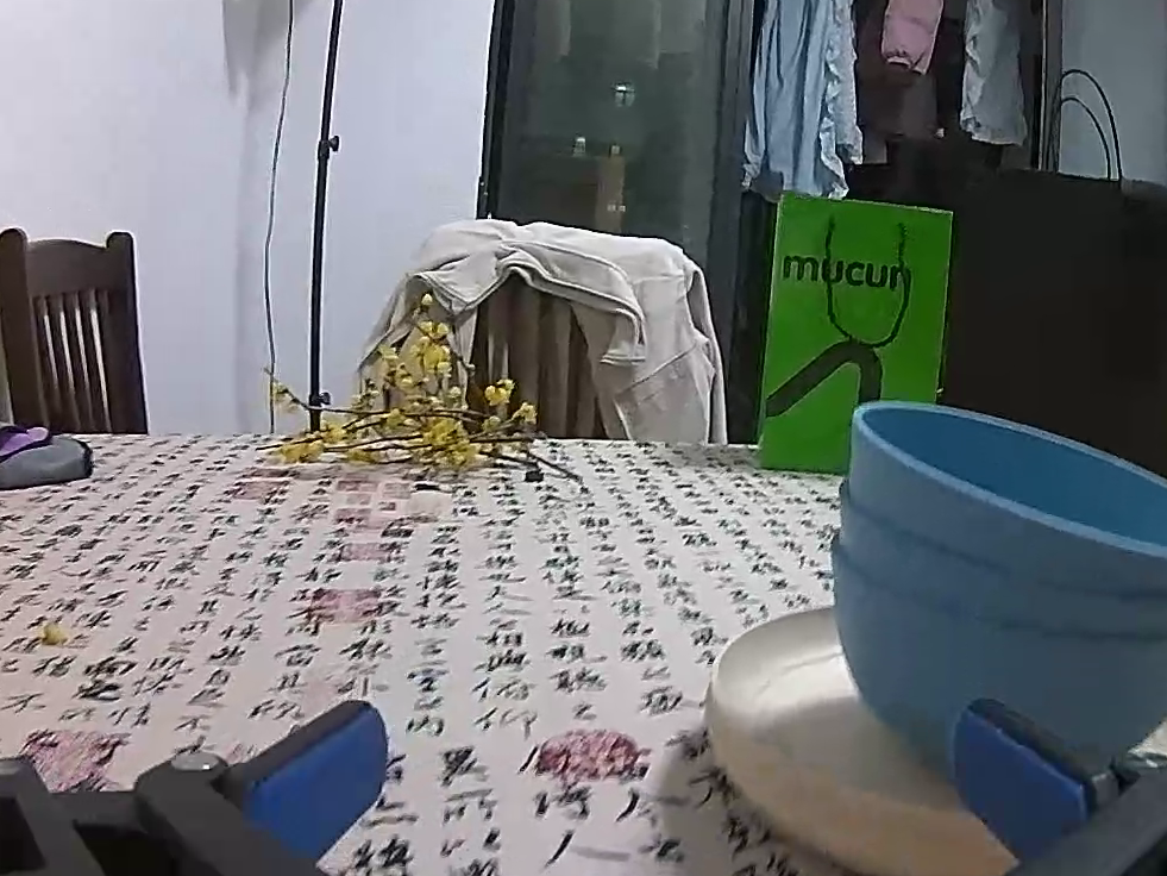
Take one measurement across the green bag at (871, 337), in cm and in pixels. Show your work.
Actual size ≈ 17.8 cm
Edges: (766, 329), (943, 344)
Size in pixels = √((943 − 766)² + (344 − 329)²) = 178 px
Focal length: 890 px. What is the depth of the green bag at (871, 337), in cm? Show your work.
Depth = focal length × actual size ÷ size in pixels = 890 × 17.8 ÷ 178 = 89.0 cm
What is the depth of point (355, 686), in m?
0.379
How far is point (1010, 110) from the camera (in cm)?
303.7
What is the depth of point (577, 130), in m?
2.220
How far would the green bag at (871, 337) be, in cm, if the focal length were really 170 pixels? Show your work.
Depth = focal length × actual size ÷ size in pixels = 170 × 17.8 ÷ 178 = 17.0 cm
